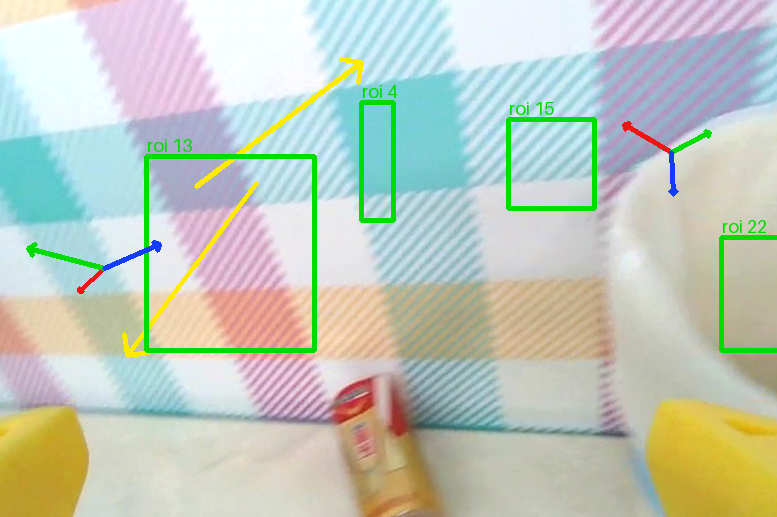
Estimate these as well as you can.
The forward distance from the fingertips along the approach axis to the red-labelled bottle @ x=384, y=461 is 10.0 in.
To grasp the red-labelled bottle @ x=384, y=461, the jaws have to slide right.
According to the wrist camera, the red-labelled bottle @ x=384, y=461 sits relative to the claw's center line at 11.9 in down.
